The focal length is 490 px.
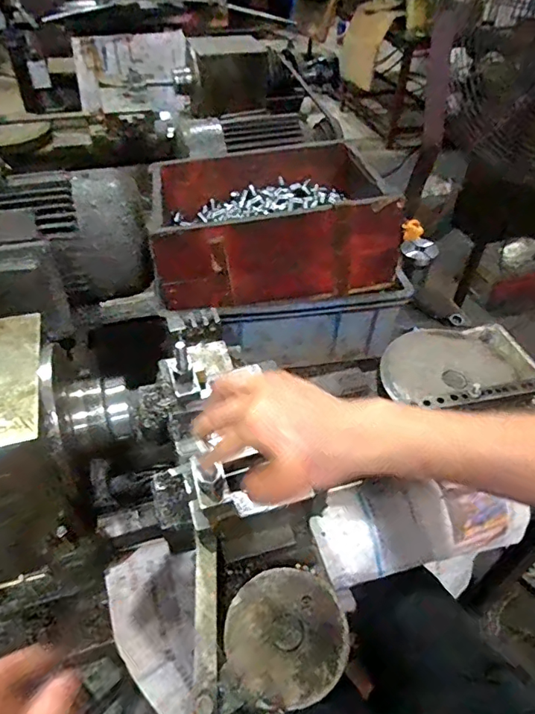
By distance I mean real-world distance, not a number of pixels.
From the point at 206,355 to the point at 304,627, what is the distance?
0.34 m

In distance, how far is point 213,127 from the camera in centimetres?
95.9

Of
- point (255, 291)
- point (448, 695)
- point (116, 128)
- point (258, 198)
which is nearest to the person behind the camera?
point (448, 695)

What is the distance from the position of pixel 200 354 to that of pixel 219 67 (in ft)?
2.83

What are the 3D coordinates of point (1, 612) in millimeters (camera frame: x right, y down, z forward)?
(-298, 285, 550)

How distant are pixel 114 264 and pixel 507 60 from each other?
7.838 ft

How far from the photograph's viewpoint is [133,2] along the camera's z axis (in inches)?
93.55

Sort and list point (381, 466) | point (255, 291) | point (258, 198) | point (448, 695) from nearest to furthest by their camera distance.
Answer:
1. point (381, 466)
2. point (448, 695)
3. point (255, 291)
4. point (258, 198)

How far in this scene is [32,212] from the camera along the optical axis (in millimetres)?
657

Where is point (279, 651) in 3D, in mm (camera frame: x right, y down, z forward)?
(10, 233, 389)

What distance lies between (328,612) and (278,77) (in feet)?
4.27

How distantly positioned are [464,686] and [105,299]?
25.31 inches

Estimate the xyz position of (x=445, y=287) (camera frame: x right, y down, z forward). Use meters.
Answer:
(0.933, -0.366, 2.579)

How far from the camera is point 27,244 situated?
0.63m

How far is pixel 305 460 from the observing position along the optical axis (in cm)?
31.7

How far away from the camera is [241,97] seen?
3.834 feet

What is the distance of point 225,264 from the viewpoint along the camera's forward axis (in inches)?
27.07

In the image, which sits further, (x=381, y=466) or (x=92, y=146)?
(x=92, y=146)

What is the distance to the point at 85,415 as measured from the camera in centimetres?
45.3

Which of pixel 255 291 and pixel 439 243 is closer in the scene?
pixel 255 291

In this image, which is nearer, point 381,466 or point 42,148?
point 381,466

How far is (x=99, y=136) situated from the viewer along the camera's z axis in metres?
1.21

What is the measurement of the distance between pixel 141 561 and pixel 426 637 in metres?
0.34
